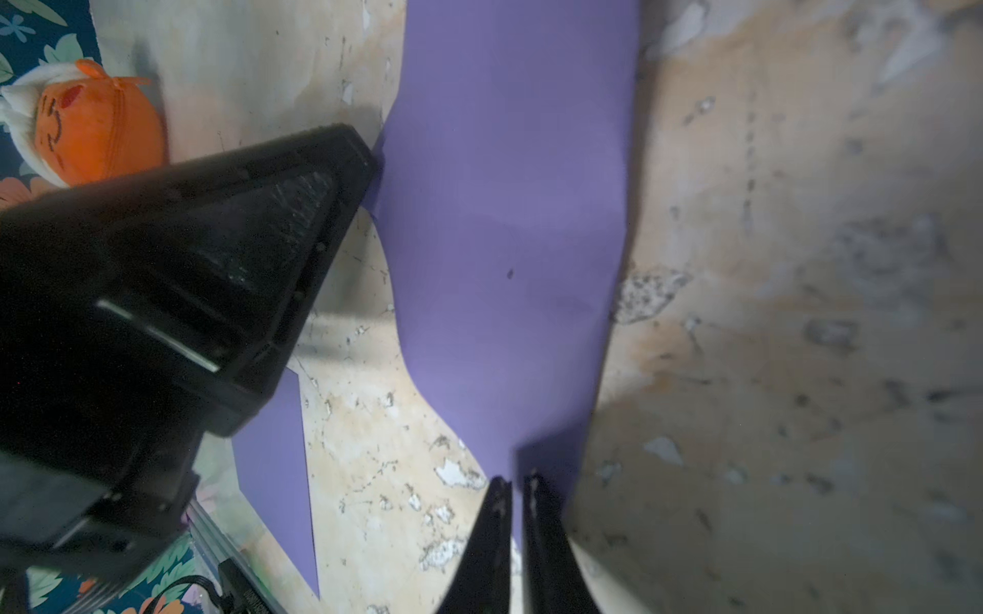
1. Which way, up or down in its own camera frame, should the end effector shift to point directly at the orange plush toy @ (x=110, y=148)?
Up.
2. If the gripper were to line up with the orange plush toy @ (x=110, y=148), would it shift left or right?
Left.
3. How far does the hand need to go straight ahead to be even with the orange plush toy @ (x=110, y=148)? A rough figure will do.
8in.
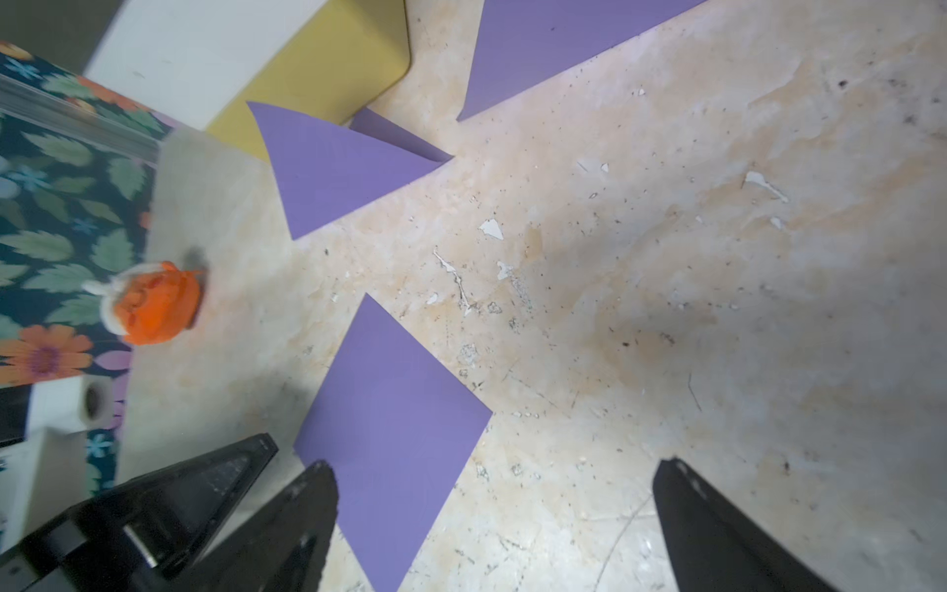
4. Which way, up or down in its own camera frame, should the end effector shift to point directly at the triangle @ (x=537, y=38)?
Up.
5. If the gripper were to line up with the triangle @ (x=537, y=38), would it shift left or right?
Right.
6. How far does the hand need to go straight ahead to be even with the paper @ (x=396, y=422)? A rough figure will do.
4in.
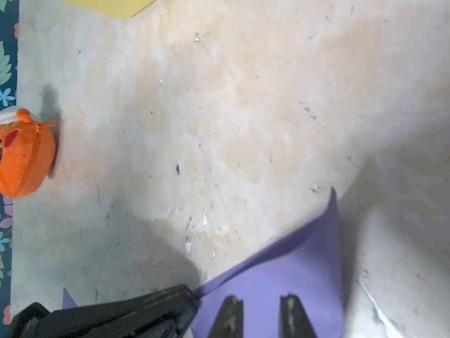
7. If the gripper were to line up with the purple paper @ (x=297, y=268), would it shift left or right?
Right.
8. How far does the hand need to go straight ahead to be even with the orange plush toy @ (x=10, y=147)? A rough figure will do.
9in.
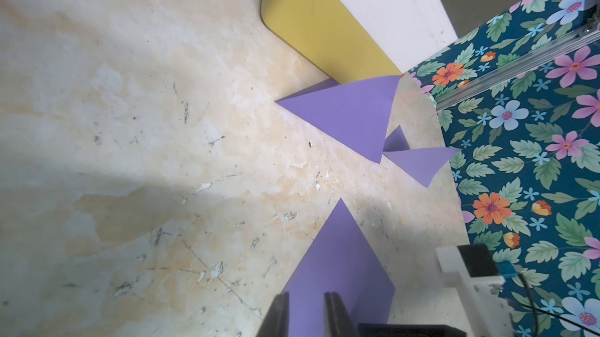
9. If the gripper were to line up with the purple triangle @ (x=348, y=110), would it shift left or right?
Right.
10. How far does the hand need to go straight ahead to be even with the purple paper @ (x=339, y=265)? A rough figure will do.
4in.
